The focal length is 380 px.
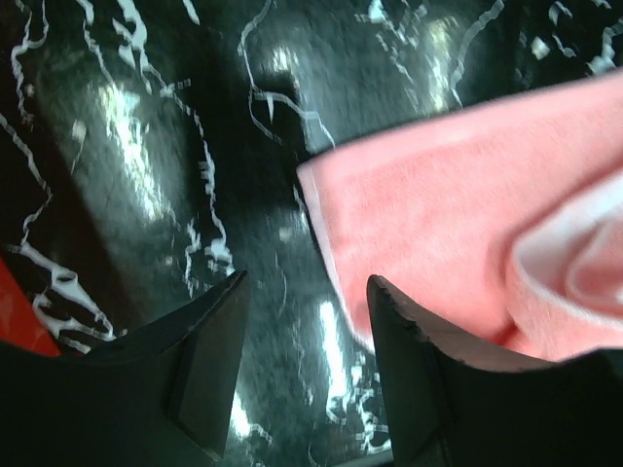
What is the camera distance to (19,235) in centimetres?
15.0

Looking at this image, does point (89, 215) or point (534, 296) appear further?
point (534, 296)

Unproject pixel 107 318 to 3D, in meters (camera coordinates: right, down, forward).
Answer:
(-0.096, 0.038, 0.176)

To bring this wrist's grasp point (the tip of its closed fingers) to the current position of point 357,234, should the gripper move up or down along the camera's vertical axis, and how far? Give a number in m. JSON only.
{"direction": "up", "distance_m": 0.020}

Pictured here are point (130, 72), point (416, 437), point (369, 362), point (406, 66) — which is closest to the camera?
point (416, 437)

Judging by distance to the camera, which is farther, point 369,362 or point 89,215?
point 369,362

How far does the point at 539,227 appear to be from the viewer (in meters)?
0.200

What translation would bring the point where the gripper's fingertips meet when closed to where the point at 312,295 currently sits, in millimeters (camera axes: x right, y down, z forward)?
(2, 11, 47)

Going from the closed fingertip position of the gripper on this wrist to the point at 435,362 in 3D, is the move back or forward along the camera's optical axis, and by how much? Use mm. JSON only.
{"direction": "back", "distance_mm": 78}

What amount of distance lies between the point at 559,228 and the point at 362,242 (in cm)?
10.9

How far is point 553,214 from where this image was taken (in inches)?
7.80

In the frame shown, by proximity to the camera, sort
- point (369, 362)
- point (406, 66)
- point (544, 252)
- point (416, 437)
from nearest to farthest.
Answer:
point (416, 437) → point (406, 66) → point (544, 252) → point (369, 362)

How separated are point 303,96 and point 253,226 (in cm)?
5.9

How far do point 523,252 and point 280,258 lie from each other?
0.128 m

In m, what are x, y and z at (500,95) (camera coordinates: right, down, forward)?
(0.084, -0.063, 0.167)

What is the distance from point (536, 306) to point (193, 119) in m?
0.188

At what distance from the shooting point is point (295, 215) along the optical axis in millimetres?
173

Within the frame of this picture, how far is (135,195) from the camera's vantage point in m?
0.153

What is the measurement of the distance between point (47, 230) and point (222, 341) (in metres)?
0.097

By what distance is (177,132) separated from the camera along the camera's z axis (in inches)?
5.72

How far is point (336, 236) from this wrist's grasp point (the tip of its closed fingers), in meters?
0.039

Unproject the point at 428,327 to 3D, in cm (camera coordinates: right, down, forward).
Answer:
(2.8, 2.2, 9.2)

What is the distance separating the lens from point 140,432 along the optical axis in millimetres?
62

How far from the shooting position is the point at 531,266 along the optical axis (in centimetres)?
20.1

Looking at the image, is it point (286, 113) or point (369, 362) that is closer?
point (286, 113)

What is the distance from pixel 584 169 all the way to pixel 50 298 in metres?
0.263

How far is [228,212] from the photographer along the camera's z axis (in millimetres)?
165
